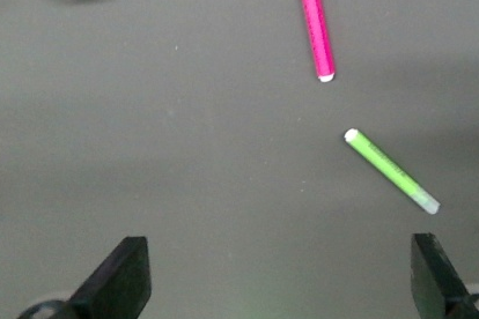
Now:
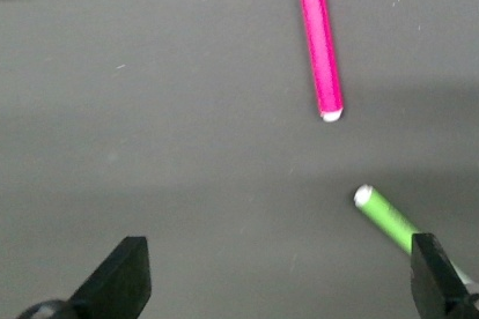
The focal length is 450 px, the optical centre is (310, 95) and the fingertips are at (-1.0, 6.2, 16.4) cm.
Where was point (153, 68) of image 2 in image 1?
[198, 48]
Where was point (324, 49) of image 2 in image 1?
[319, 32]
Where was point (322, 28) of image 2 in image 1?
[317, 17]
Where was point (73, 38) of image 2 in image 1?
[141, 29]
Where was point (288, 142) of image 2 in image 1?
[295, 98]
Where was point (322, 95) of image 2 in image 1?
[319, 64]
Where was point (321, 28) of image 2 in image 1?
[316, 17]
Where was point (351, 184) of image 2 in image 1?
[342, 127]
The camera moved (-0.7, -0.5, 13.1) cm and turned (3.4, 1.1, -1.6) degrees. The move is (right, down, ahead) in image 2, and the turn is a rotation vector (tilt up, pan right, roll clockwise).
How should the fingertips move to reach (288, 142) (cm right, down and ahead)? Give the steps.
In image 1: (295, 98)
Lens distortion: small
With the camera's turn undone = (295, 98) rotated by (-3.4, -1.1, 1.6) degrees = (286, 124)
Shift in y = 124 − 142 = -18 px
Pixels from centre = 124 − 95 = 29 px
Depth = (focal length × move down − pixels from centre × move ahead) ÷ shift = (450 × (-0.5) − 29 × 13.1) ÷ (-18) = (-225 − 379.9) ÷ (-18) = -604.9 ÷ (-18) = 33.6 cm
Right of the camera = (x − centre x) × depth ÷ focal length = (288 − 310) × 33.6 ÷ 450 = -1.6 cm
Down from the camera = (y − centre y) × depth ÷ focal length = (142 − 95) × 33.6 ÷ 450 = 3.5 cm
From the fingertips = (right, down, depth) − fingertips = (-1.6, 3.5, 33.6) − (-1.0, 6.2, 16.4) = (-0.6, -2.7, 17.2) cm
Would closing now pinch that exact spot? no
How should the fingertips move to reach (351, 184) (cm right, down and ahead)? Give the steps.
In image 1: (342, 127)
Lens distortion: small
With the camera's turn undone = (342, 127) rotated by (-3.4, -1.1, 1.6) degrees = (332, 155)
Shift in y = 155 − 184 = -29 px
Pixels from centre = 155 − 95 = 60 px
Depth = (focal length × move down − pixels from centre × move ahead) ÷ shift = (450 × (-0.5) − 60 × 13.1) ÷ (-29) = (-225 − 786) ÷ (-29) = -1011 ÷ (-29) = 34.9 cm
Right of the camera = (x − centre x) × depth ÷ focal length = (351 − 310) × 34.9 ÷ 450 = 3.2 cm
Down from the camera = (y − centre y) × depth ÷ focal length = (184 − 95) × 34.9 ÷ 450 = 6.9 cm
From the fingertips = (right, down, depth) − fingertips = (3.2, 6.9, 34.9) − (-1.0, 6.2, 16.4) = (4.2, 0.7, 18.5) cm
Would closing now pinch that exact spot? no
